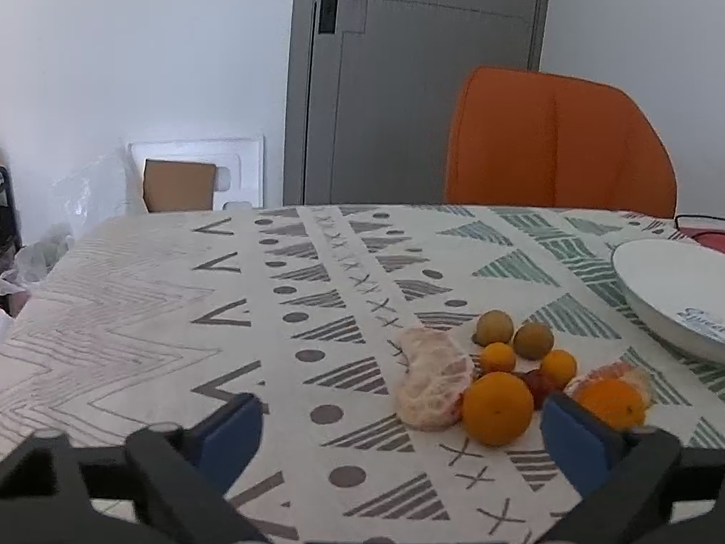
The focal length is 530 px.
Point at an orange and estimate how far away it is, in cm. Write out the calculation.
Pixel: (500, 402)
Opposite edges: (497, 372), (497, 446)
Size in pixels = 446 - 372 = 74 px
Actual size: about 4.0 cm
Depth = focal length * actual size / size in pixels = 530 * 4.0 / 74 = 28.6 cm
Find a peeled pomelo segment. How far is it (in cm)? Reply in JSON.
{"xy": [440, 370], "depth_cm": 31.0}
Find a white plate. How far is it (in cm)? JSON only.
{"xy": [709, 303], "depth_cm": 44.2}
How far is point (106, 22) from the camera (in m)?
1.325
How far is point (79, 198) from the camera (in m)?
1.378
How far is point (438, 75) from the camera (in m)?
1.713
